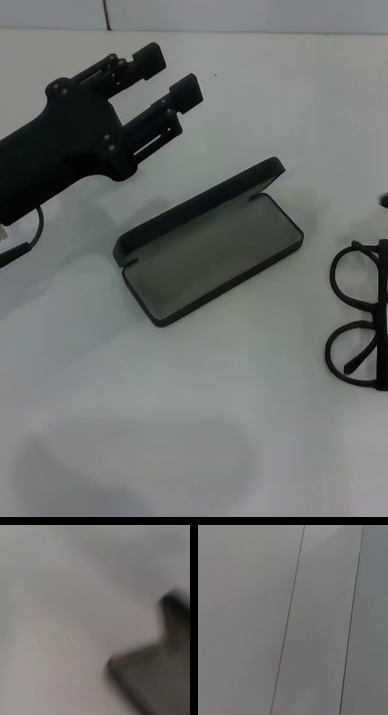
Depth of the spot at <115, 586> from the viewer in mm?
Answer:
433
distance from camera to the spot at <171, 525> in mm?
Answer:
551
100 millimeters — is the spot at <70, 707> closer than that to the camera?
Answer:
nope
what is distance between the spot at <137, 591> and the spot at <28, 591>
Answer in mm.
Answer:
105
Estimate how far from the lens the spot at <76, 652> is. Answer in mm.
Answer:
366
